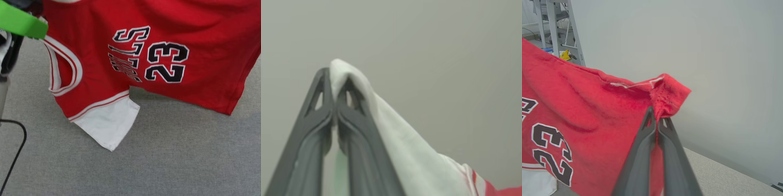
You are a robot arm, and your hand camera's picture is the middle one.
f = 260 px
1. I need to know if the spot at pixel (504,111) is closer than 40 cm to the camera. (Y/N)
N
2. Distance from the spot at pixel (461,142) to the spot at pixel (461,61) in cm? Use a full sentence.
The spot at pixel (461,61) and the spot at pixel (461,142) are 18.4 cm apart.
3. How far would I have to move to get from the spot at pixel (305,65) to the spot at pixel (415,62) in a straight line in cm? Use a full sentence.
The distance separating the spot at pixel (305,65) and the spot at pixel (415,62) is roughly 24.1 cm.
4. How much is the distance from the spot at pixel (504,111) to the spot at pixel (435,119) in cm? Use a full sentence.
The distance of the spot at pixel (504,111) from the spot at pixel (435,119) is about 17.9 cm.
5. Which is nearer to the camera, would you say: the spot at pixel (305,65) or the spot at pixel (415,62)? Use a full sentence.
Comparing the spot at pixel (305,65) with the spot at pixel (415,62), the nearer to the camera is the spot at pixel (305,65).
